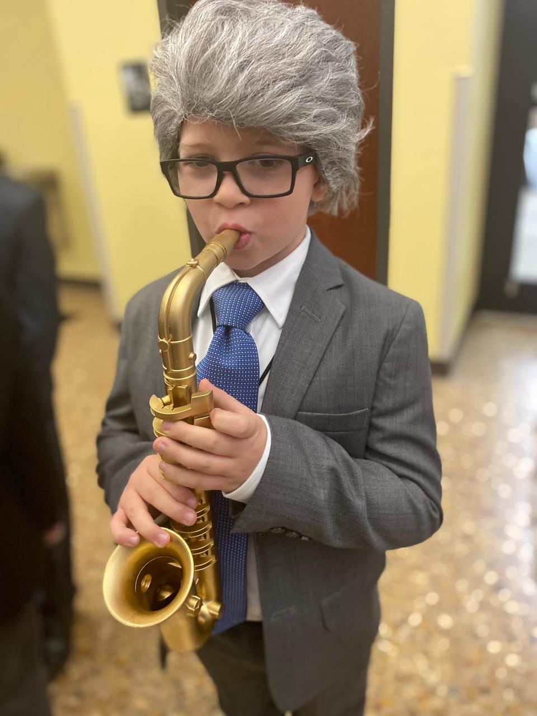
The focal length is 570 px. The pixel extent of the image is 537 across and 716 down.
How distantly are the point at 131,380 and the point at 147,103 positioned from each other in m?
0.38

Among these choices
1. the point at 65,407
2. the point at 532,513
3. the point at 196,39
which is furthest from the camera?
the point at 65,407

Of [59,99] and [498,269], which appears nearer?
[498,269]

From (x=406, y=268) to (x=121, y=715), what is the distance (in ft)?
4.95

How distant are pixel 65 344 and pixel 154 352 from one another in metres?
3.01

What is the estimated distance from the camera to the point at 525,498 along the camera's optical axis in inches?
83.7

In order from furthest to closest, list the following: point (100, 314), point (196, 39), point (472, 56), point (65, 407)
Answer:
1. point (100, 314)
2. point (65, 407)
3. point (472, 56)
4. point (196, 39)

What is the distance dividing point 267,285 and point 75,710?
1518 millimetres

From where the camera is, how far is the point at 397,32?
612mm

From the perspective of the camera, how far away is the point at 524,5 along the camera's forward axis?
271cm

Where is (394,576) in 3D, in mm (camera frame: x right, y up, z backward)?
(422, -732, -1890)

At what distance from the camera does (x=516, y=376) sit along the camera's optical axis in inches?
110

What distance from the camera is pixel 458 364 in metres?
2.82

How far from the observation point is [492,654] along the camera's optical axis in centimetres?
164

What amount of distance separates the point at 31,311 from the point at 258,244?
98cm

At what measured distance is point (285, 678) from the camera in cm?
91

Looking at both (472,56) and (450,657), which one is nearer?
(472,56)

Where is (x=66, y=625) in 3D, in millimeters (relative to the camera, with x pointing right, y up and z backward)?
(-624, -826, -1745)

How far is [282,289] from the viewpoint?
2.42 feet

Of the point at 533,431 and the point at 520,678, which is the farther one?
the point at 533,431

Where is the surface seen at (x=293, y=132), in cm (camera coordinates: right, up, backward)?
(3, 23, -59)

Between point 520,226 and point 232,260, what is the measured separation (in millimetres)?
3138

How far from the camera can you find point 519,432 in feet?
7.93
